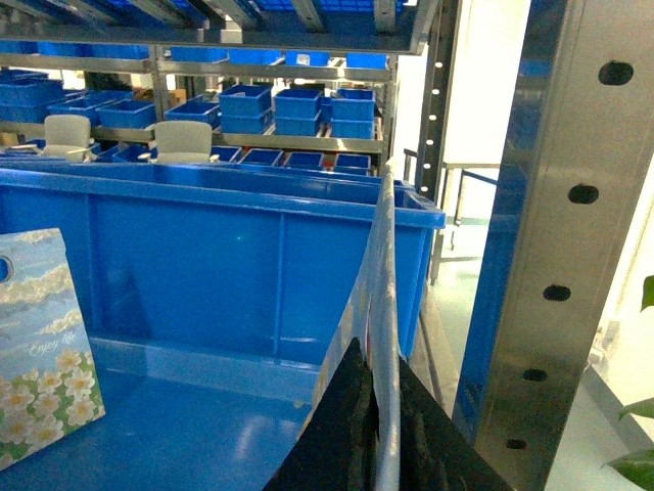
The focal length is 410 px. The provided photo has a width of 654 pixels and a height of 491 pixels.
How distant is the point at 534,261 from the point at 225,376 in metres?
0.305

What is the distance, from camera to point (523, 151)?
0.619ft

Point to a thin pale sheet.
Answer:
(380,266)

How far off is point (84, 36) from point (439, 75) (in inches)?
32.61

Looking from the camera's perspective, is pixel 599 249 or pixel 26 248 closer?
pixel 599 249

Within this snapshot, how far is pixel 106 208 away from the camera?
1.290ft

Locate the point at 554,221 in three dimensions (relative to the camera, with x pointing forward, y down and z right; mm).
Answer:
(187, -15, 100)

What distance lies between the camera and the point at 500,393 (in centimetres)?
22.7

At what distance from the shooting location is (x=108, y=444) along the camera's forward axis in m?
0.316

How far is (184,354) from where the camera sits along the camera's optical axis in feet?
1.322

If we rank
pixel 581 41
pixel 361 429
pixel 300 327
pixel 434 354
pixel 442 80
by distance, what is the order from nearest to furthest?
pixel 361 429 < pixel 581 41 < pixel 300 327 < pixel 434 354 < pixel 442 80

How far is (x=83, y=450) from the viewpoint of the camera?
12.15 inches

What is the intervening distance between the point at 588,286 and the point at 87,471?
0.343 metres

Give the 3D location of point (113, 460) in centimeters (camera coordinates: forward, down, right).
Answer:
(30.2, 15.2, -16.3)

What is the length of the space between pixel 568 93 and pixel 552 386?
14.9 centimetres

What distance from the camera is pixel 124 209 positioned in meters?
0.391

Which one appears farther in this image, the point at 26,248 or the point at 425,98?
the point at 425,98

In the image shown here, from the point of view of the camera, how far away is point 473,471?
62 millimetres
